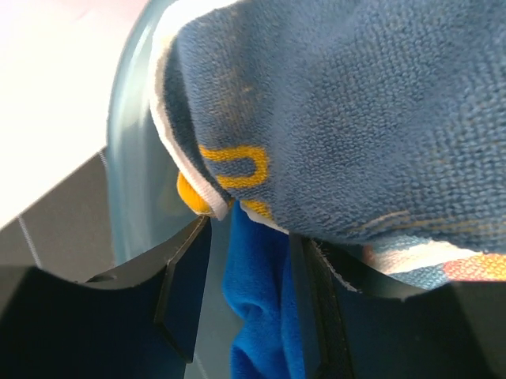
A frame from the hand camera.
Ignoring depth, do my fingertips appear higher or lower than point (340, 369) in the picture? Higher.
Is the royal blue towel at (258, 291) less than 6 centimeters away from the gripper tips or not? Yes.
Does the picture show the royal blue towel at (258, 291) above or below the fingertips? Below.
